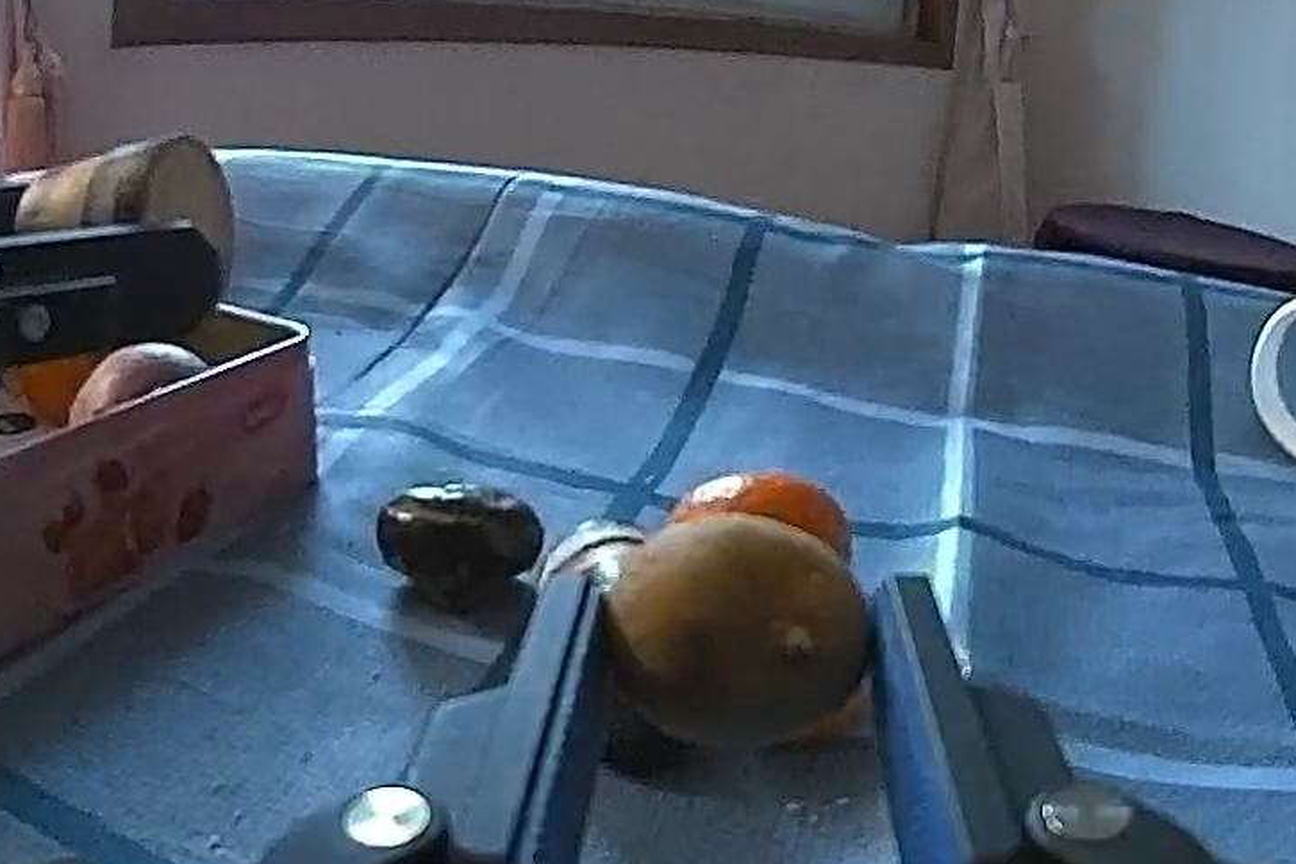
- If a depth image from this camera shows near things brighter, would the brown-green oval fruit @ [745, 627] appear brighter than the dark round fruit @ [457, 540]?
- Yes
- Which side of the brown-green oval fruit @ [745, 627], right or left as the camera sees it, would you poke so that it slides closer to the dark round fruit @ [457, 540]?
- Right
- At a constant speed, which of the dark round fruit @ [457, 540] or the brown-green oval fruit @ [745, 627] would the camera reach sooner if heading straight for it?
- The brown-green oval fruit
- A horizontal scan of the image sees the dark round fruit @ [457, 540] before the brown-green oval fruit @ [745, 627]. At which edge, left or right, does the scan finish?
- Right
